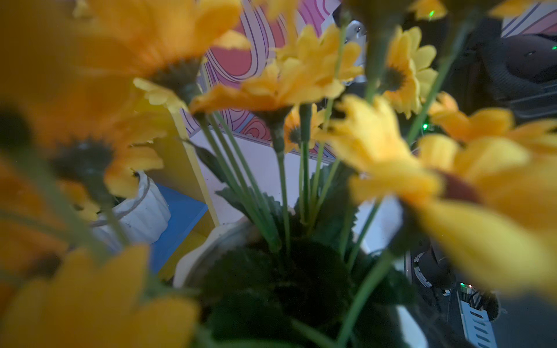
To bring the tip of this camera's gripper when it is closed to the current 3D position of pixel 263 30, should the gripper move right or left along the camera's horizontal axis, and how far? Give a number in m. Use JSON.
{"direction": "left", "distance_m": 0.044}

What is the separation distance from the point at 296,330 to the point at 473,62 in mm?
223

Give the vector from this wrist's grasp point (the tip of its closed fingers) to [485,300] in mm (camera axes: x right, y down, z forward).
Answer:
(366, 165, 250)

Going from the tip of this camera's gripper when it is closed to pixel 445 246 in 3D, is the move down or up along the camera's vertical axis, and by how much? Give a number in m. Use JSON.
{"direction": "up", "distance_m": 0.031}

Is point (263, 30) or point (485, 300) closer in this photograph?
point (485, 300)

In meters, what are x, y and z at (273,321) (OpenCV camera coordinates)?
(-0.002, 0.045, 0.062)

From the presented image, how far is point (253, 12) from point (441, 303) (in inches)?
28.63

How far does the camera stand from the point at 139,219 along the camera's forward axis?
245mm

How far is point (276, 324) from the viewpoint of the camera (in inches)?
2.43

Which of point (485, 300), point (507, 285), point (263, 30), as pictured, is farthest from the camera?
point (263, 30)

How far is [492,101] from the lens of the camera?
158mm

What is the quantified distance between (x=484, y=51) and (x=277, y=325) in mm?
228

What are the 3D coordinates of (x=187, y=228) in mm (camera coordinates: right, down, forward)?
(-141, 83, 297)

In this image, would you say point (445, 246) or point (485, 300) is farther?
point (485, 300)

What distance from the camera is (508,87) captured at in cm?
15.0

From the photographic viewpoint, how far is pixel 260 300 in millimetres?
67

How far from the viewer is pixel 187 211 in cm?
31.5

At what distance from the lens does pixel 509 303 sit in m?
0.338

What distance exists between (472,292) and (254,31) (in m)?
0.734

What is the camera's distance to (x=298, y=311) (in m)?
0.068

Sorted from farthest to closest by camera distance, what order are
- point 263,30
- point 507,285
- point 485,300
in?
1. point 263,30
2. point 485,300
3. point 507,285

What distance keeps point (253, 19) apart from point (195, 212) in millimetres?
495

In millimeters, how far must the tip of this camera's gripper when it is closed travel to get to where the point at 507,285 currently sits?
77

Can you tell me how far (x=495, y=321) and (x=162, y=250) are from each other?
0.543m

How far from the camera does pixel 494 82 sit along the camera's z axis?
0.503 feet

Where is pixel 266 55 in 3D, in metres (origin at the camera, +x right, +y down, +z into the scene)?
(-0.040, -0.317, 0.568)

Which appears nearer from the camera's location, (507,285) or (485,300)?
(507,285)
